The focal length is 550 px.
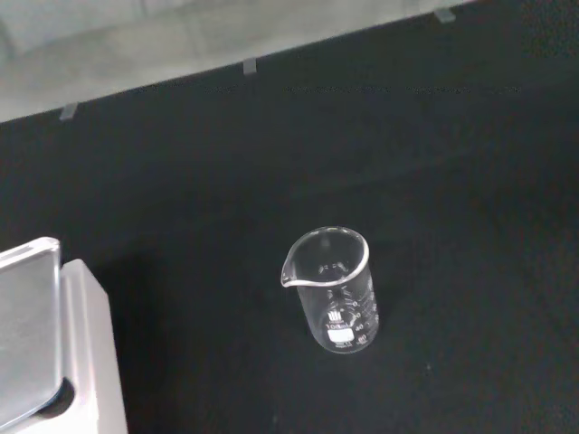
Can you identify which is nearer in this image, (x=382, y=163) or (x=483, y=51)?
(x=382, y=163)

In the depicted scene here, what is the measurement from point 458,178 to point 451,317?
15.4 centimetres

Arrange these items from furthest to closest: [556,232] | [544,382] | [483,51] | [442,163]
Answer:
[483,51] → [442,163] → [556,232] → [544,382]

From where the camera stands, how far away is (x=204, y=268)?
1.570 ft

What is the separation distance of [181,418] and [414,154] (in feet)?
1.041

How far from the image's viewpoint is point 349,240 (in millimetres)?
372

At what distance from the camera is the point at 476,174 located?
492 millimetres

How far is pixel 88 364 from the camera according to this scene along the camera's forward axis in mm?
358

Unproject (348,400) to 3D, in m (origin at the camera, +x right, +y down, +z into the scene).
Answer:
(0.037, 0.118, 0.359)

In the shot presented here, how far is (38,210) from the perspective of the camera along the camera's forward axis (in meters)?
0.601

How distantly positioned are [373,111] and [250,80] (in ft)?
0.627

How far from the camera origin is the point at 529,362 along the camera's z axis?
352 mm

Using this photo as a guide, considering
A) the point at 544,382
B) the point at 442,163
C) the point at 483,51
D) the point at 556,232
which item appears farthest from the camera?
the point at 483,51

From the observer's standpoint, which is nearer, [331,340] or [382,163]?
[331,340]

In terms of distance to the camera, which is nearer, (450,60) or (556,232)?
(556,232)

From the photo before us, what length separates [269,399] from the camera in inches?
14.64

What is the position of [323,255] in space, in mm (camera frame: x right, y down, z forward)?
(22, 26, 379)

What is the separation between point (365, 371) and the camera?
37.1 centimetres

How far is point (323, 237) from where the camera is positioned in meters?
0.377

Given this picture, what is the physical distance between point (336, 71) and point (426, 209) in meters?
0.280

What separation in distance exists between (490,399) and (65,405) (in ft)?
0.835

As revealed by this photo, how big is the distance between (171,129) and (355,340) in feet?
1.306

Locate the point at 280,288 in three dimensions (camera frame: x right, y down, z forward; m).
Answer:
(-0.009, 0.057, 0.441)
